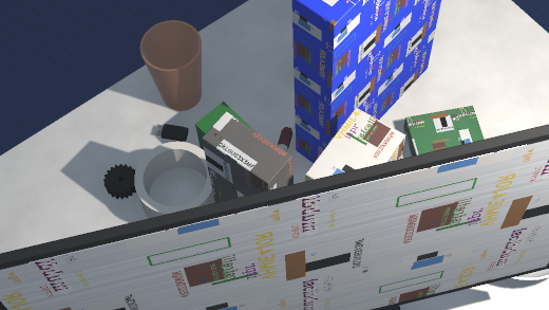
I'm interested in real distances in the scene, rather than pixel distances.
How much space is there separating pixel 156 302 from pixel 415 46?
50.1 cm

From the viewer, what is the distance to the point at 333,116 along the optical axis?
3.314ft

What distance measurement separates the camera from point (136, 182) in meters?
1.075

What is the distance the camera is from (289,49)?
3.992 ft

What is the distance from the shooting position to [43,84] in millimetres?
2172

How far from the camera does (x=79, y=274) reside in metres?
0.669

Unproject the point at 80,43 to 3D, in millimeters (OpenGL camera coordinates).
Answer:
(-473, 271, -2224)

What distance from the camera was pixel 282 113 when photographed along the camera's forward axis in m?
1.169

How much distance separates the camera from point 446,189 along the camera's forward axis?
697 millimetres

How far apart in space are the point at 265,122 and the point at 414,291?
1.165 feet

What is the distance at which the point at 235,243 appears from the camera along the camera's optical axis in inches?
27.14

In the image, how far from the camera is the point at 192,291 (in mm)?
752

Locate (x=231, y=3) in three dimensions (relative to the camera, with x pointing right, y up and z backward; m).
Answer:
(-0.106, 0.374, -2.266)

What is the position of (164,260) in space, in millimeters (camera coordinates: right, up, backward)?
(-83, -80, -684)
